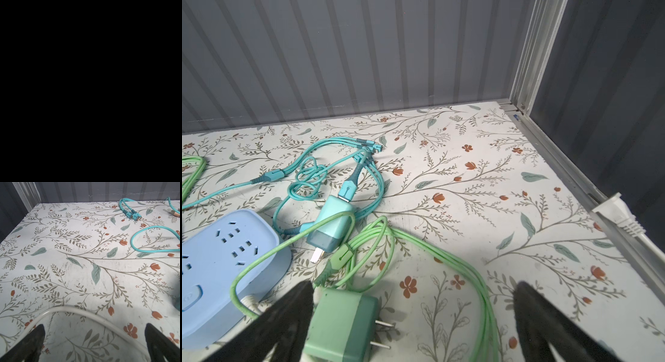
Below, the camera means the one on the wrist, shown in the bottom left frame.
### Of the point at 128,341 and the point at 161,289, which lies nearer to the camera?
The point at 128,341 is in front.

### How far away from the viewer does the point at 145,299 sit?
The depth is 136 mm.

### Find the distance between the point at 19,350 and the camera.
About 67 mm from the camera.

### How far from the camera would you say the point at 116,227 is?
234 mm or so.

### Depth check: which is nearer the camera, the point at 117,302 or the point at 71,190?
Closer: the point at 117,302

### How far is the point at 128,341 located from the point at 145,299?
About 56 mm apart.

